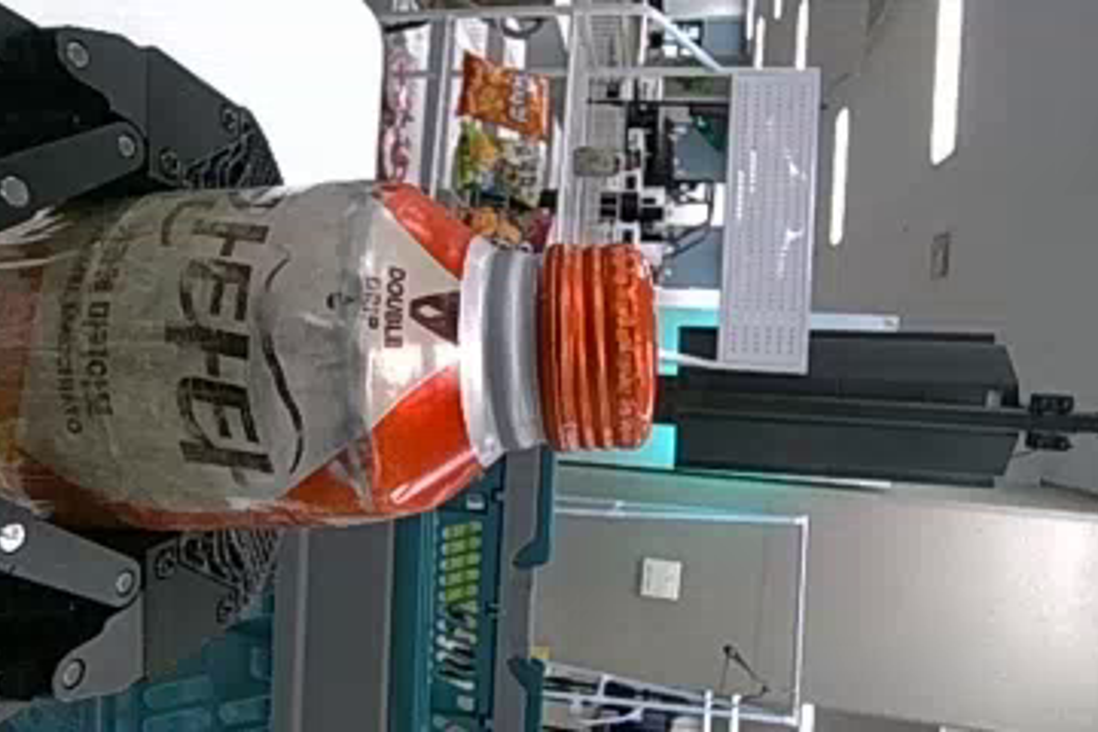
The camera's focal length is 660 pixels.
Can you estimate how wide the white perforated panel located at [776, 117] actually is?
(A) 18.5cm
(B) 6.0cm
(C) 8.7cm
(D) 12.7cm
(A) 18.5cm

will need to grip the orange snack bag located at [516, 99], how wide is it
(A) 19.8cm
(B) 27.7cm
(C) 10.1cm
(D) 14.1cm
(D) 14.1cm

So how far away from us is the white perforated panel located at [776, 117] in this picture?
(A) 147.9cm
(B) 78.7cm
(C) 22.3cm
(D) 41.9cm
(A) 147.9cm

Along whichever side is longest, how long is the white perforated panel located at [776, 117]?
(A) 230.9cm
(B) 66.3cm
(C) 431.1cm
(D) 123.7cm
(B) 66.3cm

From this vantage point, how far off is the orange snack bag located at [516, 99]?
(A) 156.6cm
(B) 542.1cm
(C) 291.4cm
(A) 156.6cm

